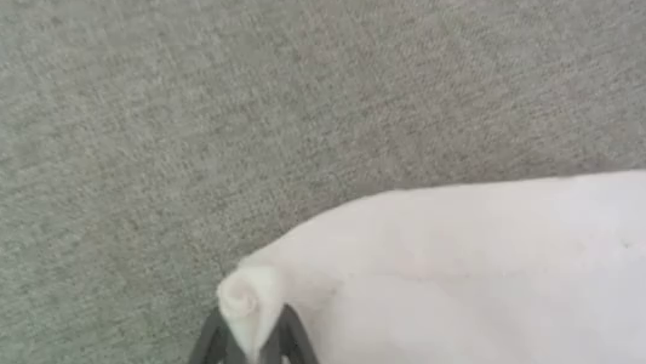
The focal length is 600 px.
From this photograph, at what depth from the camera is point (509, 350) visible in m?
0.13

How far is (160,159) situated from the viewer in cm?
12.8

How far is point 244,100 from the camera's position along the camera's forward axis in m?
0.14

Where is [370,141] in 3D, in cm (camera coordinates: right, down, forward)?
(1.0, -0.9, 13.9)

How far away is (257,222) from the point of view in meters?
0.13

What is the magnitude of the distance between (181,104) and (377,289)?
2.32 inches

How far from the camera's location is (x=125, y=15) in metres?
0.14

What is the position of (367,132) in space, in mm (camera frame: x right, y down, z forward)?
(10, -11, 140)

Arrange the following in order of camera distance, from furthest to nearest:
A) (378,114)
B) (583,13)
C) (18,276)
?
(583,13), (378,114), (18,276)

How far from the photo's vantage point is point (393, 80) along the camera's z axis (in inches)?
5.71

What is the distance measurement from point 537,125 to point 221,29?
3.09 inches

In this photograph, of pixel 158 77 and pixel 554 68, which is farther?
pixel 554 68

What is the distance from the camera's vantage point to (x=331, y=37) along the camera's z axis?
14.5cm

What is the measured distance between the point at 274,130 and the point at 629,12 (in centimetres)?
10.1

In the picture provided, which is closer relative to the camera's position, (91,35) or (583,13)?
(91,35)

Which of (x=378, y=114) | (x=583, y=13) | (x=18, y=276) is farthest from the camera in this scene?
(x=583, y=13)

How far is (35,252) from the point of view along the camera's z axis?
0.12m

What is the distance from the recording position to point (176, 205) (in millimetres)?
126

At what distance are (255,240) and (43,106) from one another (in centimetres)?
5.4

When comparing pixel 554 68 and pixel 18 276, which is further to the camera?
pixel 554 68

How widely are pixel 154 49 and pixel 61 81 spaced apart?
0.02 m

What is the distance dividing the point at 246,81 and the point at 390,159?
0.04 metres

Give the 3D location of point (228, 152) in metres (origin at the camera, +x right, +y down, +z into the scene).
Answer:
(-0.021, -0.006, 0.132)
